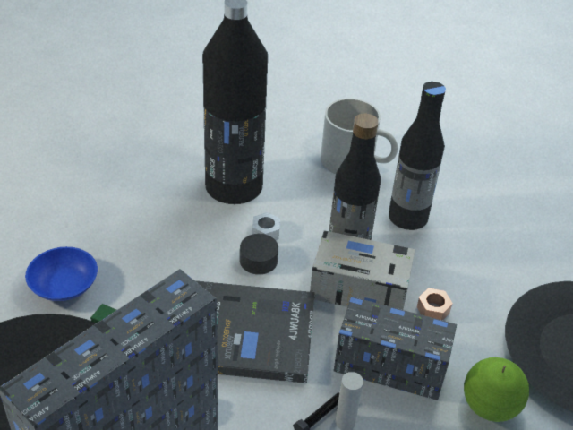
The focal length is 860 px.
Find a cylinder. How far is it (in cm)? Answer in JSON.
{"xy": [259, 253], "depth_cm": 117.4}
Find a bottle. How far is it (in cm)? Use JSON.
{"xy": [419, 162], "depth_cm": 117.2}
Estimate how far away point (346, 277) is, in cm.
110.8
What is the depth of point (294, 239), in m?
1.234
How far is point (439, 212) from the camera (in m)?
1.290
